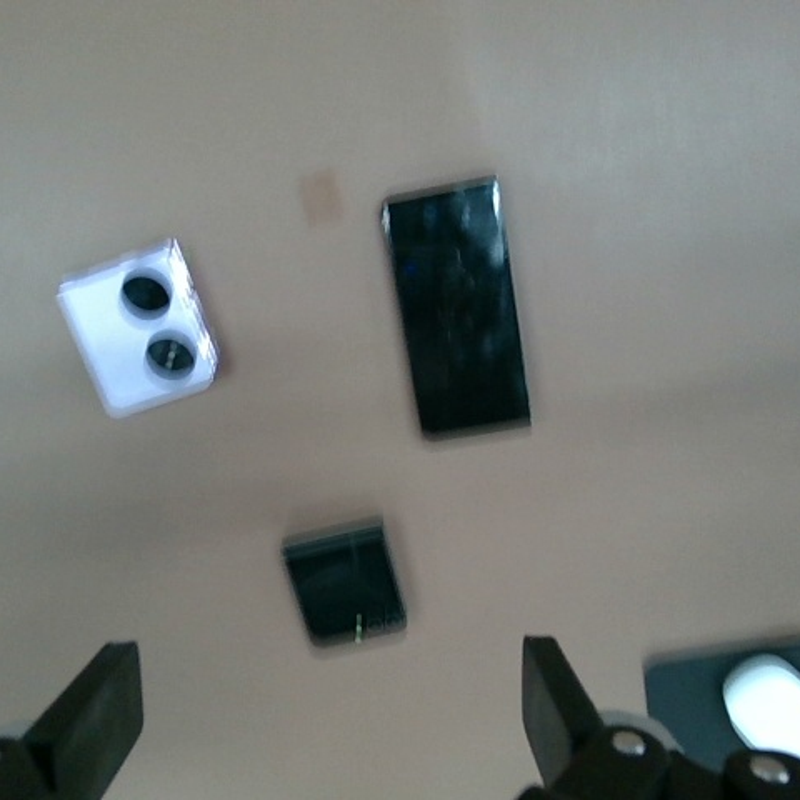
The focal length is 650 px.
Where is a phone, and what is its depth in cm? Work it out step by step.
Pixel: (445, 234)
Opposite edges: (438, 187), (477, 432)
Apparent size = √((477 - 438)² + (432 - 187)²) = 248 px
Actual size ≈ 15.7 cm
Distance = focal length × actual size / apparent size = 650 × 15.7 / 248 = 41.1 cm
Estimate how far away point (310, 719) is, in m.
0.49
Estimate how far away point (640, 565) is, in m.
0.45
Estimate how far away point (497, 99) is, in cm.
37.9
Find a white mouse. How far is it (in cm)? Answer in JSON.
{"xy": [779, 712], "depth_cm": 45.8}
